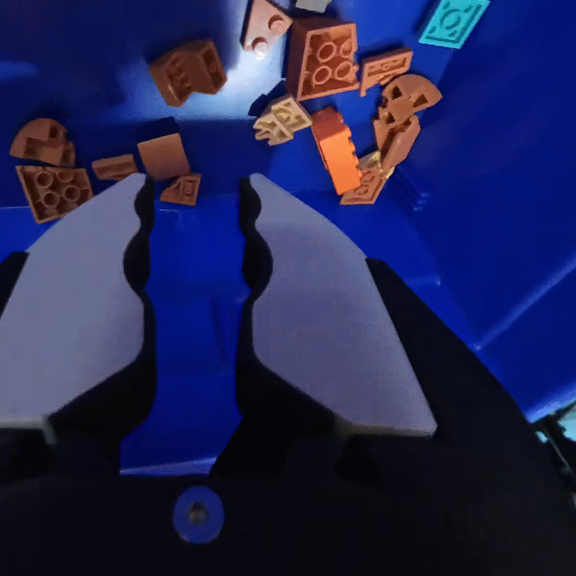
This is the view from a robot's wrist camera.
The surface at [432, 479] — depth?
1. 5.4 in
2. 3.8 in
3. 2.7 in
3. 2.7 in
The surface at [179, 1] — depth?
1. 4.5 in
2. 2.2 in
1. 4.5 in
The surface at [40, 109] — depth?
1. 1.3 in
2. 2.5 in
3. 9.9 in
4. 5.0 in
4. 5.0 in
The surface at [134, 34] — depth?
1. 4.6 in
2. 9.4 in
1. 4.6 in
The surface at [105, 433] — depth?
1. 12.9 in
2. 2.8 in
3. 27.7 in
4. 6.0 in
2. 2.8 in
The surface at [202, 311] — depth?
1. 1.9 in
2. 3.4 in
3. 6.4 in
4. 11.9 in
3. 6.4 in
